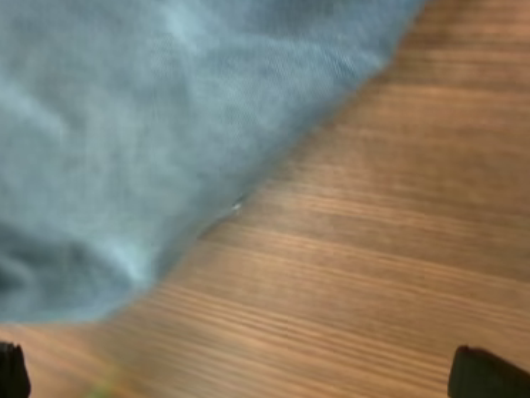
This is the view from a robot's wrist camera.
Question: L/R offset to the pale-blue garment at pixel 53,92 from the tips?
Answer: Around 7.5 centimetres left.

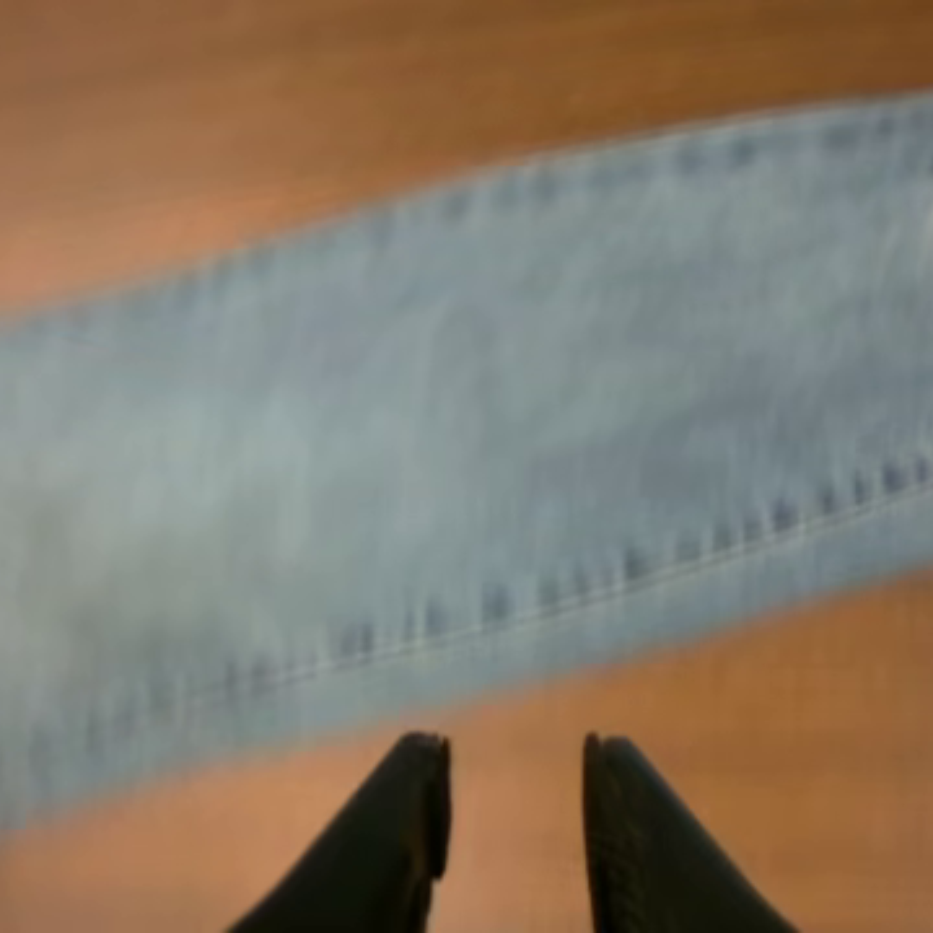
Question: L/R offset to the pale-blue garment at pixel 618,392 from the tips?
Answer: Around 3.0 centimetres right.

